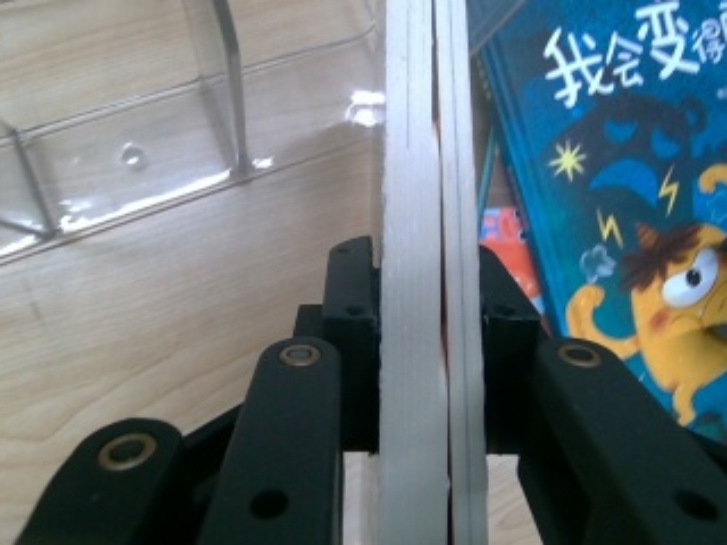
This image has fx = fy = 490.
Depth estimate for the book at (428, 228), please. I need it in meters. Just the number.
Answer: 0.087
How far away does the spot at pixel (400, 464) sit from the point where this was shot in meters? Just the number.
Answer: 0.076
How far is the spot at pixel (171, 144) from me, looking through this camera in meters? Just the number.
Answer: 0.209
